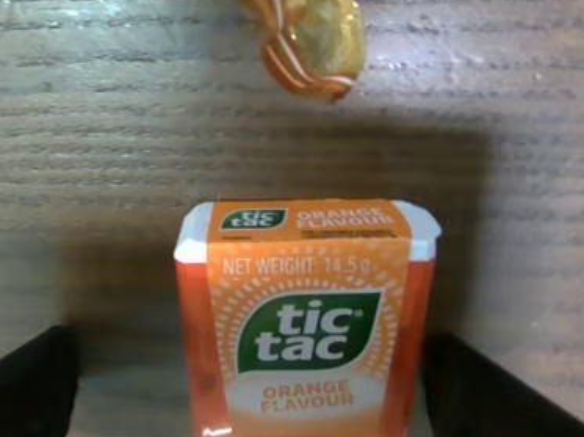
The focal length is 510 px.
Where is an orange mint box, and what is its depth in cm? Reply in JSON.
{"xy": [304, 273], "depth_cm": 7.4}
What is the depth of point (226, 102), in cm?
8.0
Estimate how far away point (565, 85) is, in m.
0.078
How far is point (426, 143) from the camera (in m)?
0.082
